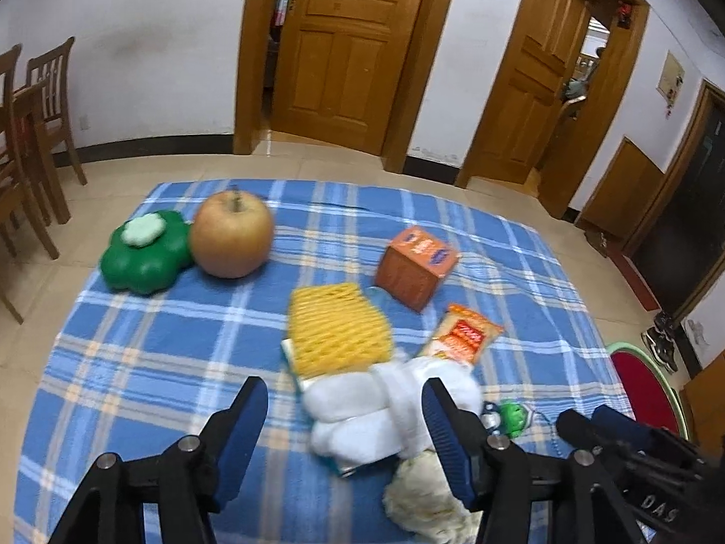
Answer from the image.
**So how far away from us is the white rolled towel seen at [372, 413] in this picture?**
0.138 m

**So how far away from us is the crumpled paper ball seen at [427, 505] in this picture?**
0.120 m

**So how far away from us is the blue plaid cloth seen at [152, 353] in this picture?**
0.180 m

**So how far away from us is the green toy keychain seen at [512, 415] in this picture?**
0.179 m

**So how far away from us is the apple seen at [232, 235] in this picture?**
0.201 m

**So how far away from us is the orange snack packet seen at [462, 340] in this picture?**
0.209 m

